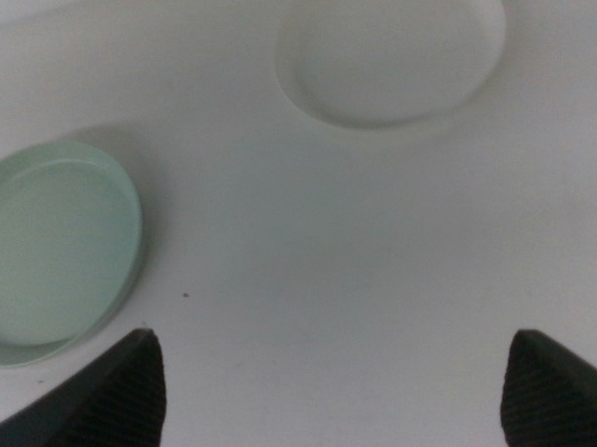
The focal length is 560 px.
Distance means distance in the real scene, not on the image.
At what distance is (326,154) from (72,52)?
29.3 cm

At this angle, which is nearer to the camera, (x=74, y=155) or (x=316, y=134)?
(x=316, y=134)

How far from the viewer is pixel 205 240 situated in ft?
1.437

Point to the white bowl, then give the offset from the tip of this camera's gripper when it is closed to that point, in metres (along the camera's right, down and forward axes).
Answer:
(393,56), offset (0.071, -0.169, 0.344)

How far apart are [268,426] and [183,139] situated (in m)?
0.248

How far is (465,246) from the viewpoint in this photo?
0.390 meters

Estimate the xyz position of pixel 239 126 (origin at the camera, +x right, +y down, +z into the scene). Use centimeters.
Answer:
(-5.0, -8.3, 47.8)

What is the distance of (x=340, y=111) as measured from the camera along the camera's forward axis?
45.4 centimetres

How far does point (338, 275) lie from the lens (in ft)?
1.322

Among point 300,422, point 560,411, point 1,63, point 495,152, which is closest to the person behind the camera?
point 560,411

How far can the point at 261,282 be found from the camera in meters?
0.414

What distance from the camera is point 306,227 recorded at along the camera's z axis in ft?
1.390

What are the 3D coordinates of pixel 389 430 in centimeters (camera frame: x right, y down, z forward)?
(5.8, 13.1, 35.8)

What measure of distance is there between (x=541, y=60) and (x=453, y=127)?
0.086 meters

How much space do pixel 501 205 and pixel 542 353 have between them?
31.0cm

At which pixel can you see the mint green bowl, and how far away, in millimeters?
(35, 252), 470 millimeters

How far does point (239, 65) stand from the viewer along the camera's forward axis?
1.662 feet

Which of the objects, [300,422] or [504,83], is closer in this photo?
[300,422]

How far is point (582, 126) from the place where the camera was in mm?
405
